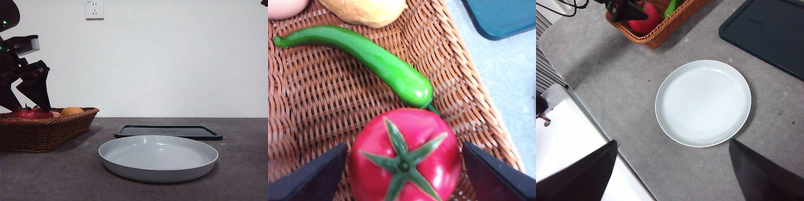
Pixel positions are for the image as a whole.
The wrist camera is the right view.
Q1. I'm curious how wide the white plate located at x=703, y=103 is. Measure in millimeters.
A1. 186 mm, roughly.

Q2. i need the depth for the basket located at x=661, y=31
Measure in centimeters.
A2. Maybe 42.5 cm.

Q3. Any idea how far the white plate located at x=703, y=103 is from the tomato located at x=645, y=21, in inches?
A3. They're about 9.5 in apart.

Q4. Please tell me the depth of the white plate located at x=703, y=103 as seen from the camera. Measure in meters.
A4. It's about 0.377 m away.

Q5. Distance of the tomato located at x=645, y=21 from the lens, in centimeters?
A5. Approximately 45.0 cm.

